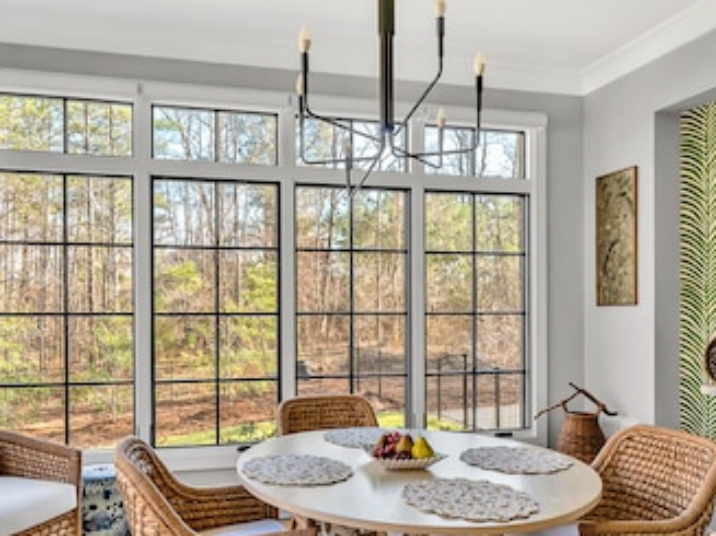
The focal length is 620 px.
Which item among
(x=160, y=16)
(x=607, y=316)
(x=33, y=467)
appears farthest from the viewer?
(x=607, y=316)

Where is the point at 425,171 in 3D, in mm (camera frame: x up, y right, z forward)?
(579, 404, 4019)

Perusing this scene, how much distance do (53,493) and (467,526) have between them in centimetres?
198

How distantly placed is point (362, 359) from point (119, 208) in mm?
1688

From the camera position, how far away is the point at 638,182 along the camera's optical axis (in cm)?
386

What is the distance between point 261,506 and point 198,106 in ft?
7.62

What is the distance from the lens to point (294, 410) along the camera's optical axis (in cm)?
296

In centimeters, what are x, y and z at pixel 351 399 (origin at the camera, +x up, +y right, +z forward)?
(-67, -4, 309)

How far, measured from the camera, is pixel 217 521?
2151mm

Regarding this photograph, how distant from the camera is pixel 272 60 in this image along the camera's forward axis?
370 centimetres

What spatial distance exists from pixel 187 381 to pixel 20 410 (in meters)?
0.91

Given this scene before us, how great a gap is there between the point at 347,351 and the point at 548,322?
1.35m

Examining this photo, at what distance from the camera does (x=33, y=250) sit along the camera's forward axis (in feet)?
10.7

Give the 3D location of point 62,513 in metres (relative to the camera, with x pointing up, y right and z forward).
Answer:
(-1.11, -1.34, 2.58)

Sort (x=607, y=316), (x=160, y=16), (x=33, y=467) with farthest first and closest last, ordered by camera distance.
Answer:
1. (x=607, y=316)
2. (x=160, y=16)
3. (x=33, y=467)

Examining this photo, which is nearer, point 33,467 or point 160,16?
point 33,467

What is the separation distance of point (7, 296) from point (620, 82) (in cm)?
379

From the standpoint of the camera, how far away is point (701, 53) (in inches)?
139

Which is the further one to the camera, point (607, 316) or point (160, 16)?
point (607, 316)

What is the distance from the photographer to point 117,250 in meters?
3.39

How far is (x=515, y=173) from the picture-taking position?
4.28 m

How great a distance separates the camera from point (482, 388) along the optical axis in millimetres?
4074

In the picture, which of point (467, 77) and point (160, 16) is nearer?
point (160, 16)
